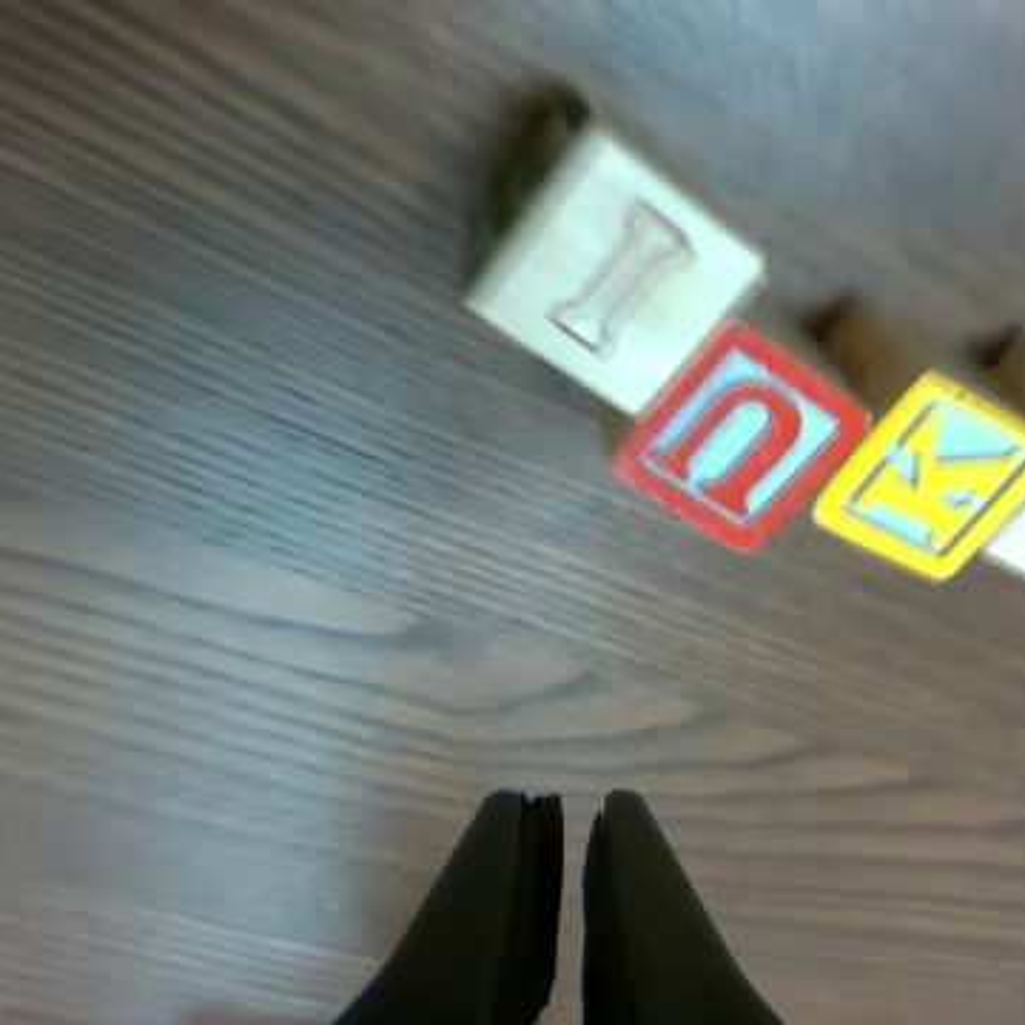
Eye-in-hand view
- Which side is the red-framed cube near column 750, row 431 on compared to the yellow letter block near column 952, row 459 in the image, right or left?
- left
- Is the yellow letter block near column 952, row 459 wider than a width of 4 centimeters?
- no
